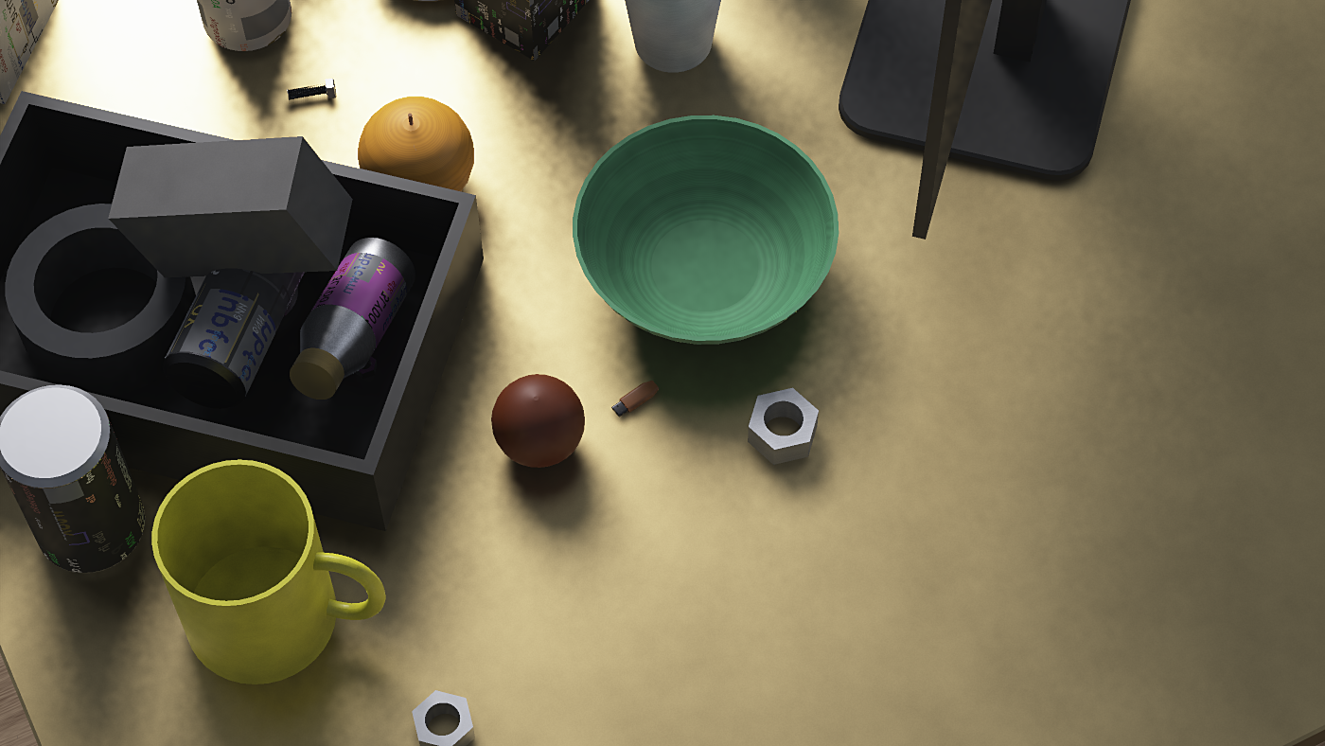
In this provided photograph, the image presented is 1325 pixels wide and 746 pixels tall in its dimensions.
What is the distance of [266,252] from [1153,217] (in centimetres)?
56.8

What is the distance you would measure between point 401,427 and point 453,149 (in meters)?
0.196

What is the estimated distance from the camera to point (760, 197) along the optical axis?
67.08 inches

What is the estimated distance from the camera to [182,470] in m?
1.612

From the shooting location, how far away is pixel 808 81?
1766mm

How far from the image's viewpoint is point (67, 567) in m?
1.586

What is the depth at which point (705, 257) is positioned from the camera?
1695mm

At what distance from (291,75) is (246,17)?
52 mm

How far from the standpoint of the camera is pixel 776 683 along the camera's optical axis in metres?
1.557

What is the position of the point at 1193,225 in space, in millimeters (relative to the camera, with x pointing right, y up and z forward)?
(342, 95, 1709)

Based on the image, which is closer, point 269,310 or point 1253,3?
point 269,310

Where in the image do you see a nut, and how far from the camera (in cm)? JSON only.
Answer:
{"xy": [785, 408], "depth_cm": 163.4}

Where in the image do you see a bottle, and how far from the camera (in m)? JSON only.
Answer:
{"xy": [351, 316], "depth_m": 1.605}

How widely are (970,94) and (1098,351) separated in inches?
7.96

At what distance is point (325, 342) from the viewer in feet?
5.233

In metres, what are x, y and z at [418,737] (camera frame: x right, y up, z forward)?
(-0.140, -0.209, 1.524)

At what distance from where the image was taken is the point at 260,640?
1507 millimetres

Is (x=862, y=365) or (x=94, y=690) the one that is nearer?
(x=94, y=690)

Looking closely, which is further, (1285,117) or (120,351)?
(1285,117)
